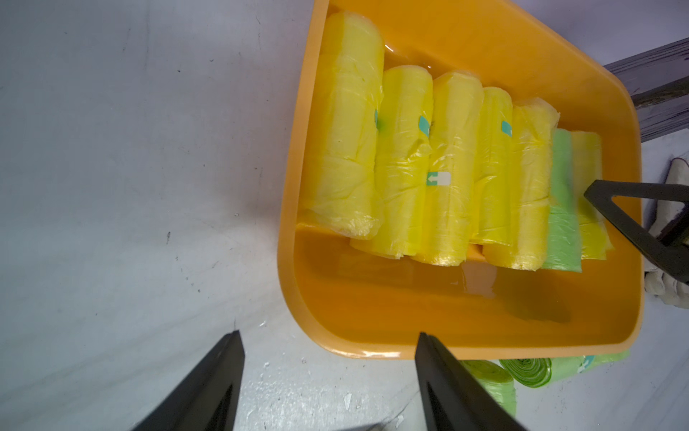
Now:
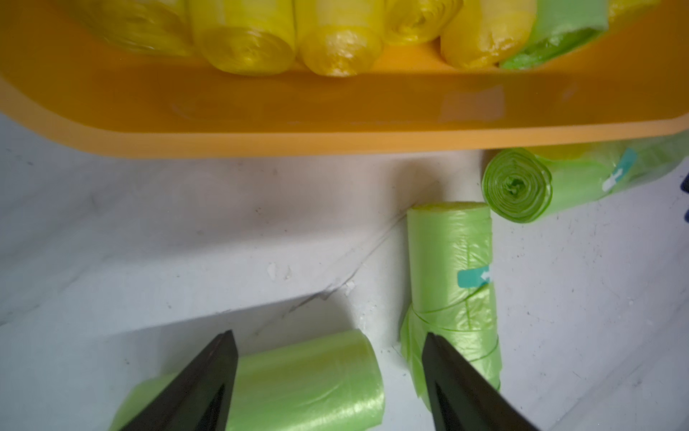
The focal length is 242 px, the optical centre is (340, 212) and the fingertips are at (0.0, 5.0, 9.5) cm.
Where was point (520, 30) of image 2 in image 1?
[536, 265]
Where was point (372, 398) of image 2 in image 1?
out of view
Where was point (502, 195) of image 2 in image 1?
[517, 364]
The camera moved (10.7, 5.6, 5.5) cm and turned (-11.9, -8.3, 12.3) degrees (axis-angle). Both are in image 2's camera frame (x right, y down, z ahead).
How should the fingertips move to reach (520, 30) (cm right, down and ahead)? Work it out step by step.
Same point in image 1: (536, 265)
Lens distortion: small, but non-square pixels can throw off triangulation
Depth ~ 13.5 cm
Right of the camera ~ 10.2 cm
Down from the camera ~ -9.6 cm
Offset = (right, down, depth) - fingertips = (10.2, -9.6, 13.5) - (0.0, 5.0, 9.5) = (10.2, -14.6, 4.0) cm
Would closing now pinch that exact spot? no
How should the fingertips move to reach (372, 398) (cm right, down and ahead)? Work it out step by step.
Same point in image 1: out of view, so can't triangulate
Depth ~ 12.9 cm
Right of the camera ~ 1.7 cm
Down from the camera ~ 9.3 cm
Offset = (right, down, depth) - fingertips = (1.7, 9.3, 12.9) - (0.0, 5.0, 9.5) = (1.7, 4.3, 3.4) cm
Would closing now pinch that exact spot? no
